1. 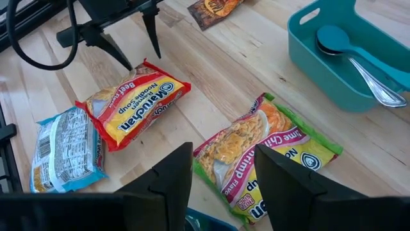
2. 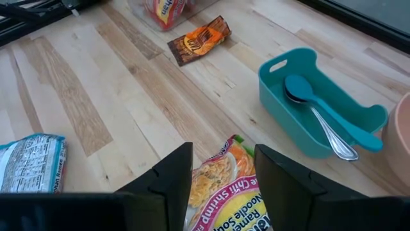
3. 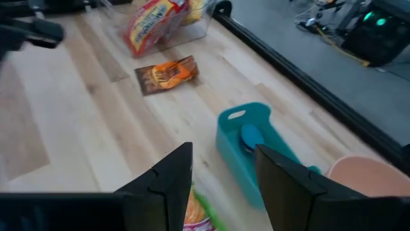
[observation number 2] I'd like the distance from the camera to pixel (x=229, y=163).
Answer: 25.7 centimetres
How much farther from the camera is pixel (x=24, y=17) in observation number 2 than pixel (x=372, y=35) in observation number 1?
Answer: 20.8 centimetres
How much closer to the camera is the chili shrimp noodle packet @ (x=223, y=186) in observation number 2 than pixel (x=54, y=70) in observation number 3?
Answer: 15.5 centimetres
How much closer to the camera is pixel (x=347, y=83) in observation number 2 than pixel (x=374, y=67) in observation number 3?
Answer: 210.3 centimetres
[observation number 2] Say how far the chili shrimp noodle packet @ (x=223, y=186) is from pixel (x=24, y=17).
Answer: 59.3 centimetres
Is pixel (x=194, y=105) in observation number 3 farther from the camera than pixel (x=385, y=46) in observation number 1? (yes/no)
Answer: Yes
